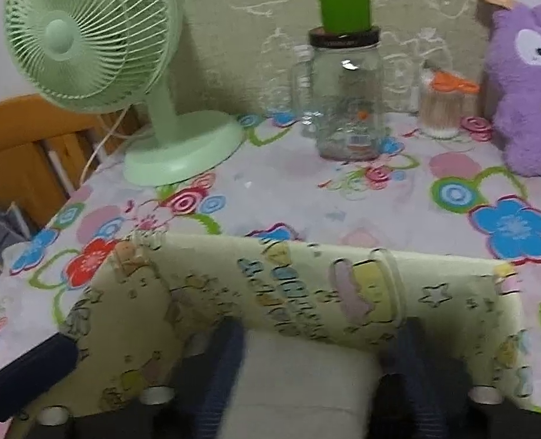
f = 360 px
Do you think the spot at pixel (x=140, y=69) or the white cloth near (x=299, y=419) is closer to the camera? white cloth near (x=299, y=419)
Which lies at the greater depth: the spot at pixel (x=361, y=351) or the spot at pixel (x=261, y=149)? spot at pixel (x=261, y=149)
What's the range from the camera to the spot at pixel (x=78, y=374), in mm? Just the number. 146
